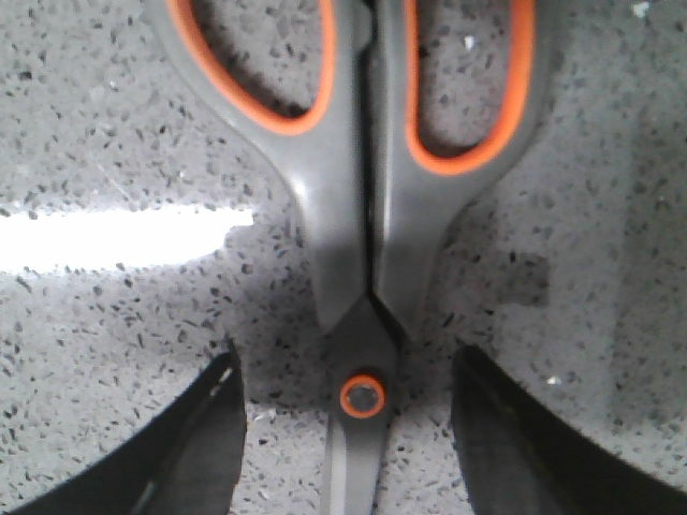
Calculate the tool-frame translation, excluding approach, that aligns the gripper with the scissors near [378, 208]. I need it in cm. right: 0.6 and up: 3.9
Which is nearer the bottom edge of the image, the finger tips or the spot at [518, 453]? the spot at [518, 453]
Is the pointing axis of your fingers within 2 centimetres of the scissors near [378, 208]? nope
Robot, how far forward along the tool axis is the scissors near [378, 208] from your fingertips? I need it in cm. 1.0
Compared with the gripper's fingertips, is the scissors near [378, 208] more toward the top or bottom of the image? top
